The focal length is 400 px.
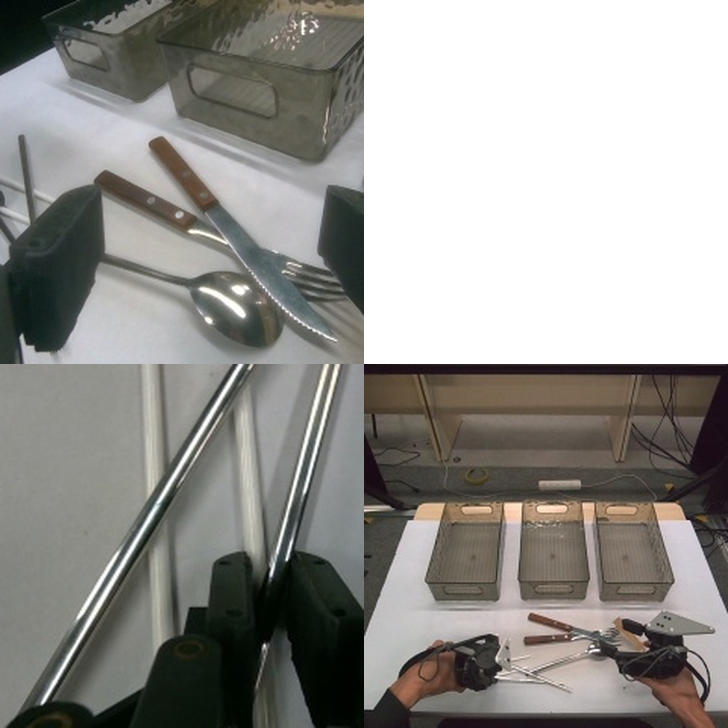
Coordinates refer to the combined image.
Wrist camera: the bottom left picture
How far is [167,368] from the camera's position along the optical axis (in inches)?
4.37

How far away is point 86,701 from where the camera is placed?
0.121m

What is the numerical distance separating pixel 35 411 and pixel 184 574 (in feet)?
0.203

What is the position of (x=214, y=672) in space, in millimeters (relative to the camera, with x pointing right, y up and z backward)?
(5, -19, -60)

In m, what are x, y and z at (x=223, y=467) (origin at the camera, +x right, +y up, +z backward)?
(0.012, 0.021, -0.110)

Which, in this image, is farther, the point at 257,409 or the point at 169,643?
the point at 257,409

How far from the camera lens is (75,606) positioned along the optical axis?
0.122 metres

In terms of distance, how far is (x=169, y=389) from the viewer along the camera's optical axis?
11.1 centimetres

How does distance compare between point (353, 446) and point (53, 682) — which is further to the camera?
point (53, 682)

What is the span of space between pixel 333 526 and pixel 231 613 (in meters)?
0.048

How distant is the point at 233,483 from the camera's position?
0.359 ft

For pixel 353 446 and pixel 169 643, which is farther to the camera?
pixel 353 446

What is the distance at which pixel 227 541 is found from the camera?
111 millimetres

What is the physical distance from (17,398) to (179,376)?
46mm

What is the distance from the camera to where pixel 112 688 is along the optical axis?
12.1 cm

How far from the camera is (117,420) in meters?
0.115
